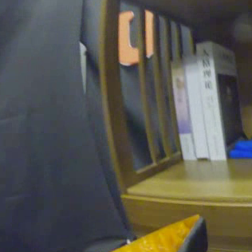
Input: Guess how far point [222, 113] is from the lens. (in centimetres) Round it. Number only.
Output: 49
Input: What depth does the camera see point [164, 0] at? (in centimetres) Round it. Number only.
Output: 46
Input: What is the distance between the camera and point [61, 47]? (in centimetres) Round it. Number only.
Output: 125
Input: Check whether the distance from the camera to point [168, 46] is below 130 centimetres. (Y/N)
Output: Y.
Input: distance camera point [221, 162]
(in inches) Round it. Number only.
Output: 18
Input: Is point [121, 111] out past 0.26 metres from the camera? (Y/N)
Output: Y.
